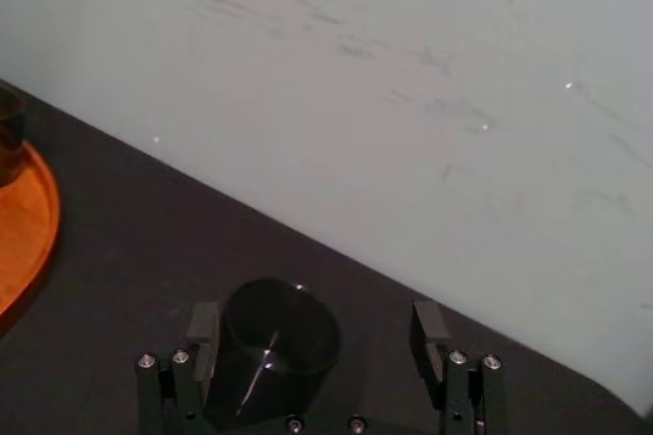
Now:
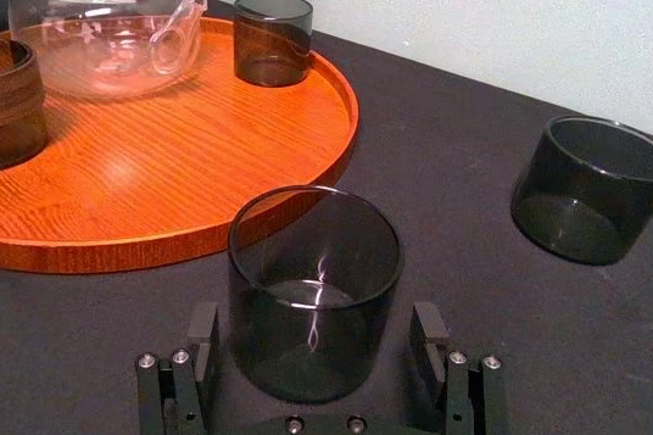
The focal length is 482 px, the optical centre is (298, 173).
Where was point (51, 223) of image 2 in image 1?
out of view
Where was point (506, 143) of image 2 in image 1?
[224, 276]
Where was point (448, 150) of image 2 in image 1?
[159, 288]
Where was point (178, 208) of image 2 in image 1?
out of view
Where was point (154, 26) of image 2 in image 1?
out of view
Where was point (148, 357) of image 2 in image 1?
on the gripper
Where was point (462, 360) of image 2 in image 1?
on the gripper
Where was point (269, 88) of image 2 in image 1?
out of view
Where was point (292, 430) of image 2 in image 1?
on the gripper
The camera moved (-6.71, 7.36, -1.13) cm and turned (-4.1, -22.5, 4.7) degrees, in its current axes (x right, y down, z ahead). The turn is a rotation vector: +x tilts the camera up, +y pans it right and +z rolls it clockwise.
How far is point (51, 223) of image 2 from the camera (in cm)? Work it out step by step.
In image 1: out of view, so can't triangulate
Depth ≈ 25.3 cm
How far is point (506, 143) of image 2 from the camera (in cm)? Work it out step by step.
In image 1: (224, 276)
Lens distortion: small
With the camera's turn undone = (224, 276) rotated by (4.1, 22.5, -4.7) degrees = (423, 240)
Shift in y = 240 - 143 = 97 px
Pixels from centre = 240 - 173 = 67 px
Depth = (focal length * move down - pixels from centre * move ahead) / shift = (482 * 7.36 - 67 * (-1.13)) / 97 = (3547.52 - (-75.71)) / 97 = 3623.23 / 97 = 37.4 cm
